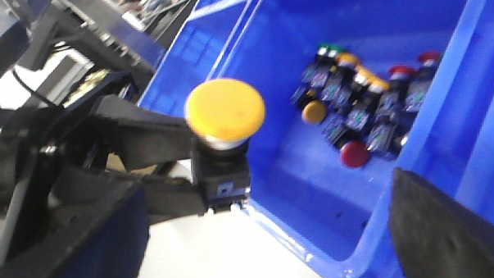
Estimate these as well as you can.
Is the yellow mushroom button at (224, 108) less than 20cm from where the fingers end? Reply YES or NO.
YES.
